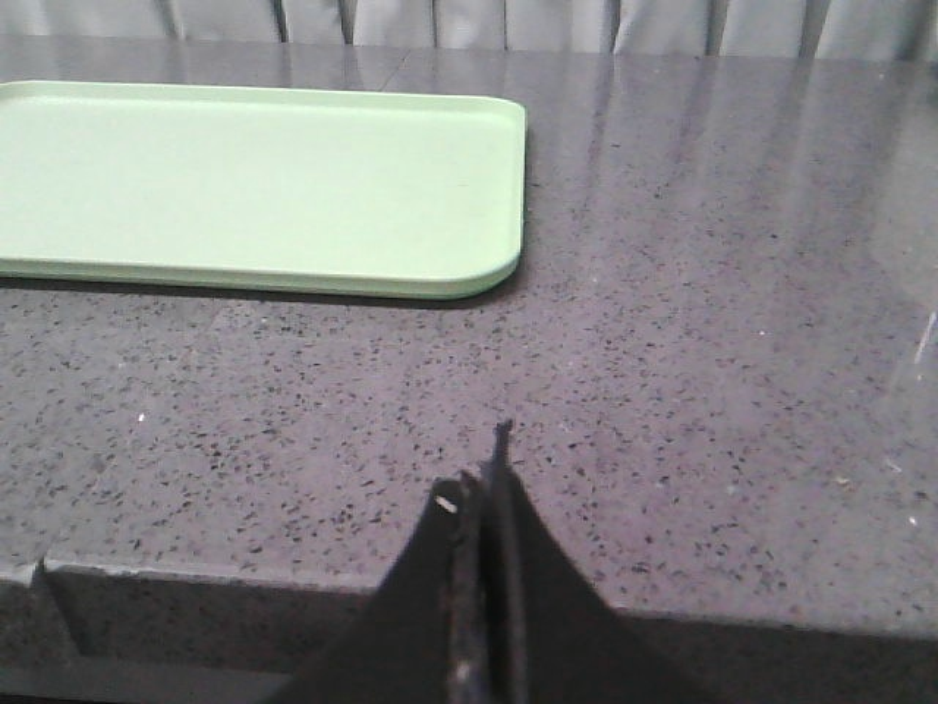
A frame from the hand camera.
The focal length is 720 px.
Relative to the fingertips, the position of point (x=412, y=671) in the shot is lower.
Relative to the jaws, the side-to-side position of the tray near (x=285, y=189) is 3.9 in left.
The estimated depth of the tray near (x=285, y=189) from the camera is 14.9 in.
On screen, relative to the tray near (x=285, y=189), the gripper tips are lower.
